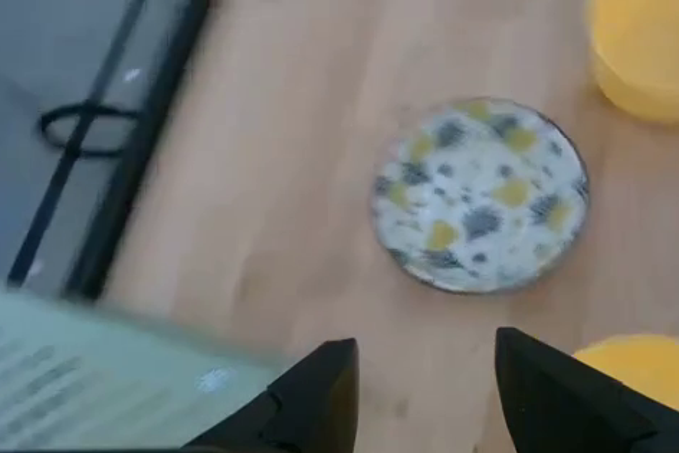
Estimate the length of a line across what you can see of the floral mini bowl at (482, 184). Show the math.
Actual span ≈ 12.8 cm
Edges: (414, 131), (549, 267)
Span in pixels = √((549 − 414)² + (267 − 131)²) = 192 px
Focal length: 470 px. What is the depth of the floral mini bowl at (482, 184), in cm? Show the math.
Depth = focal length × actual span / span in pixels = 470 × 12.8 / 192 = 31.3 cm
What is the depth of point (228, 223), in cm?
36.0
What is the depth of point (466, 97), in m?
0.348
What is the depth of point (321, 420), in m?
0.069
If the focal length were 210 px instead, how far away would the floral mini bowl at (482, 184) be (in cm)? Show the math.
Depth = focal length × actual span / span in pixels = 210 × 12.8 / 192 = 14.0 cm
